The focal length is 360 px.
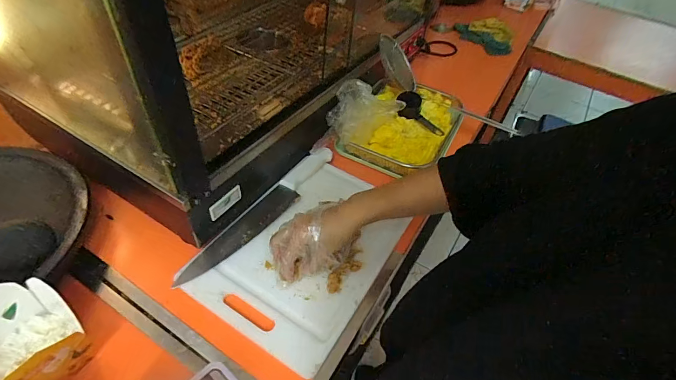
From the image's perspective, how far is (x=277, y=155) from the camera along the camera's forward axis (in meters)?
0.652

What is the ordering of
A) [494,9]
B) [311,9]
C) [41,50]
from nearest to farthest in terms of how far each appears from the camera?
[41,50] → [311,9] → [494,9]

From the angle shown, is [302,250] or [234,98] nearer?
[302,250]

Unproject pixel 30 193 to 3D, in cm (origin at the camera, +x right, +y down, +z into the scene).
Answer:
(-48.4, 0.6, 56.1)

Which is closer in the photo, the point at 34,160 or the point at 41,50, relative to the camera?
the point at 41,50

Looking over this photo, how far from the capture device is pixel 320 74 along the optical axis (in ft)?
2.418

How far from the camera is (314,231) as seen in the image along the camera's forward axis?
1.584 feet

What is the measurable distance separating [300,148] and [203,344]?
14.68 inches

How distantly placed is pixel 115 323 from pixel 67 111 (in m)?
0.313

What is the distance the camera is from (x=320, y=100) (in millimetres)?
682

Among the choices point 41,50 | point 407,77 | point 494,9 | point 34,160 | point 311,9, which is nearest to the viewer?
point 41,50

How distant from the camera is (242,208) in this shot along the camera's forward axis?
1.966 ft

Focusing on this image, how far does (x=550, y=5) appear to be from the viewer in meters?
1.667

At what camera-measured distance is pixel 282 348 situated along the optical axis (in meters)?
0.471

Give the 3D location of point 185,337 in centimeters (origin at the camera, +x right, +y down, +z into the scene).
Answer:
(-20.1, 19.5, 47.2)

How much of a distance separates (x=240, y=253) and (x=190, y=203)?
0.399 feet

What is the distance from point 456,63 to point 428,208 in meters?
1.009

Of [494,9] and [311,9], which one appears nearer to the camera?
[311,9]

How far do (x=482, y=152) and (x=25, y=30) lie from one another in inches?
23.96

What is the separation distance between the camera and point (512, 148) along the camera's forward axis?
471 millimetres

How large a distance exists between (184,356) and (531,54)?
1377 millimetres

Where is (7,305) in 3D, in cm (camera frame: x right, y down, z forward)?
(-39.1, 13.7, 42.1)

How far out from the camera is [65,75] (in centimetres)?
49.1
